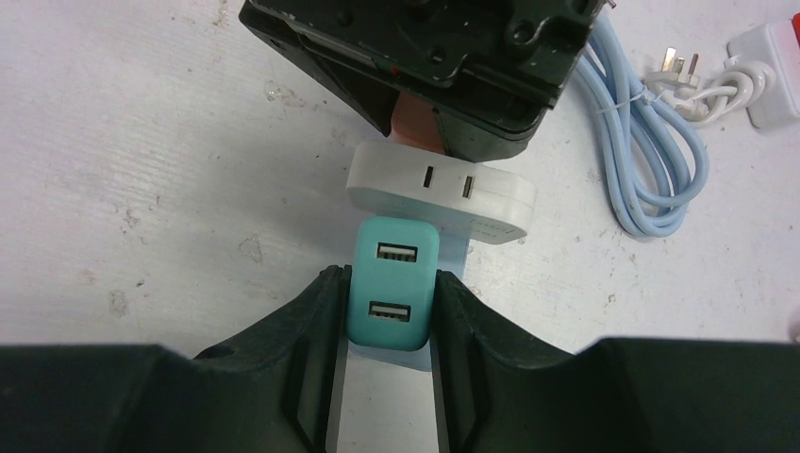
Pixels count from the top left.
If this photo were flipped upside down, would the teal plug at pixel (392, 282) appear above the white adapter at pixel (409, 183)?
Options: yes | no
yes

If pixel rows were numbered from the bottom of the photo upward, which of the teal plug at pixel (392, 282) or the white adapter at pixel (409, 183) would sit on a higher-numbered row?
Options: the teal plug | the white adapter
the white adapter

